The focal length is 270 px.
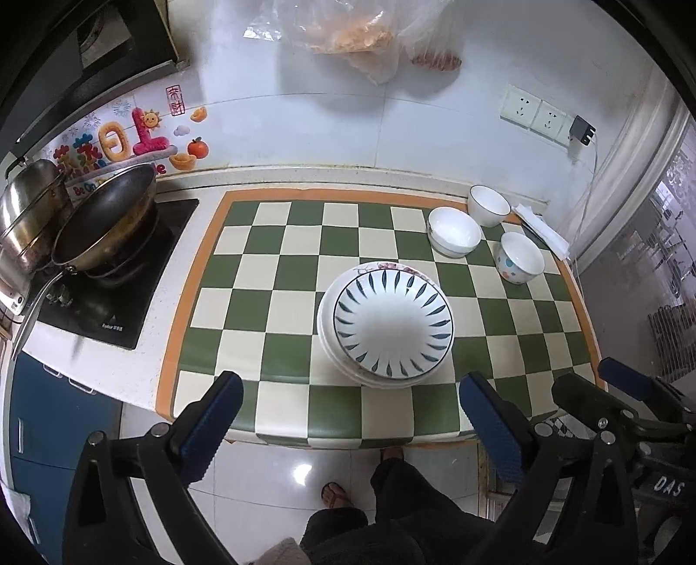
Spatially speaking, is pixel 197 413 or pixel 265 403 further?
pixel 265 403

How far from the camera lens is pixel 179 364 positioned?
36.3 cm

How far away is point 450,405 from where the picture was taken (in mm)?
362

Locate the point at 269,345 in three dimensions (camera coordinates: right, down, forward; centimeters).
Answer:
(-12.5, 8.0, 39.7)

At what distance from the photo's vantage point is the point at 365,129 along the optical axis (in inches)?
20.19

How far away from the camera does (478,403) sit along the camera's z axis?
0.092 metres

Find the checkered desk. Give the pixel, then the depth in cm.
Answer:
(278, 270), 47.2 cm

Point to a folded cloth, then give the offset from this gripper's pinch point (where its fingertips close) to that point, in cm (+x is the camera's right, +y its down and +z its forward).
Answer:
[541,230], offset (52.2, -20.6, 44.7)

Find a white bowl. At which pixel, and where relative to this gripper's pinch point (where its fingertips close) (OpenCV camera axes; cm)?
[455, 236], offset (21.3, -15.0, 37.4)

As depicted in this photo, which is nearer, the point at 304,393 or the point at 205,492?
the point at 304,393

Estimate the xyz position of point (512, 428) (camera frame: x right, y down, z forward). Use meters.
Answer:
(0.054, 0.044, 0.068)

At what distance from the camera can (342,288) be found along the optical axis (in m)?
0.402

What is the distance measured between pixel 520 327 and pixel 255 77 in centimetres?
73.4

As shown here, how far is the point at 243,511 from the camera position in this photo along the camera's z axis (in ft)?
2.577

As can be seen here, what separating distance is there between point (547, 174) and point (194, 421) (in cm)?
85.5

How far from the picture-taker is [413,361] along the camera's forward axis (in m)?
0.369

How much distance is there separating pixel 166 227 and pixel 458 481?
1.425m

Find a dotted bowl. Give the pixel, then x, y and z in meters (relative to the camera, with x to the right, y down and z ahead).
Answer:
[520,257], at (0.361, -0.078, 0.482)

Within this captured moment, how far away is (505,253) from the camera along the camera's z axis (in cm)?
45.6

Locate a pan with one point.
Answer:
[107, 221]

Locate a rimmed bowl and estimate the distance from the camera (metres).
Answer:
(489, 204), 0.574 metres

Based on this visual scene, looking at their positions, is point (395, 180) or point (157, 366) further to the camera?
point (395, 180)

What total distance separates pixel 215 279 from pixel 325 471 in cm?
91.2
